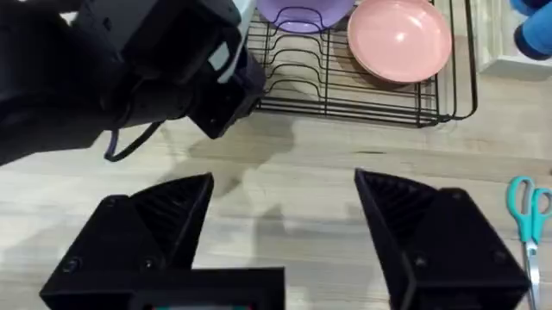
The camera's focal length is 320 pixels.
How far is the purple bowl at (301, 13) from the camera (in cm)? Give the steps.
Actual span ~ 13.7 cm
Edges: (263, 16), (343, 16)
Apparent span = 343 - 263 = 80 px
Distance from the camera = focal length * actual span / apparent span = 320 * 13.7 / 80 = 54.8 cm
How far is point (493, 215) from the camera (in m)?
0.508
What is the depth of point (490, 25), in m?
0.573
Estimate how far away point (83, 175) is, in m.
0.496
